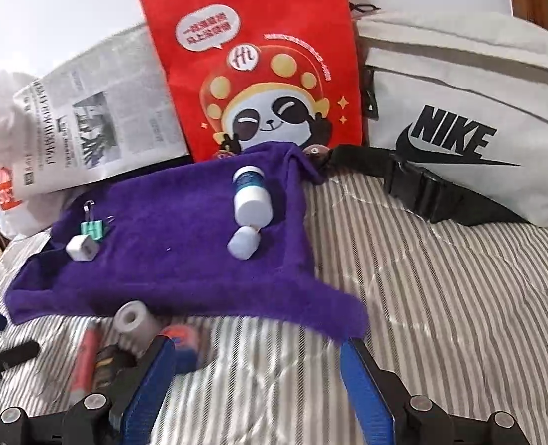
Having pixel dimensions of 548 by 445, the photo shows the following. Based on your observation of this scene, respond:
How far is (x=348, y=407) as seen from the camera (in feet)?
0.514

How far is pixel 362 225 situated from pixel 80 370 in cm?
28.6

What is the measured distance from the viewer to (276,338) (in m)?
0.206

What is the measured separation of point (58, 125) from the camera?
0.357 m

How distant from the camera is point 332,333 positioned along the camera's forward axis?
195mm

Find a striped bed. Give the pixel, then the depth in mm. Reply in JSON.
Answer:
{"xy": [476, 322], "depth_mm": 181}

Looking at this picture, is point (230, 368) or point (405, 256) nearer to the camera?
point (230, 368)

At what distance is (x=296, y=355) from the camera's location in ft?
0.632

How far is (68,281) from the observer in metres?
0.299

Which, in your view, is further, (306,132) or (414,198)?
(306,132)

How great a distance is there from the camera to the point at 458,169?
0.906 ft

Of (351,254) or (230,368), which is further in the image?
(351,254)

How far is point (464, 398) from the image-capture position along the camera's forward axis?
142 millimetres

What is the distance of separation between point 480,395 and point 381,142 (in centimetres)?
28.9

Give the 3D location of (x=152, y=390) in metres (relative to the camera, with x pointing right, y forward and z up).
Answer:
(-0.037, 0.079, -0.051)

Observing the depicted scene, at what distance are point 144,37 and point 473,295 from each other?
43.3 cm

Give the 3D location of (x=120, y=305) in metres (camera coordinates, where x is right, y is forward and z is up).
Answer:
(-0.130, 0.230, -0.067)

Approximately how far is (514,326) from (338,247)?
0.169 metres
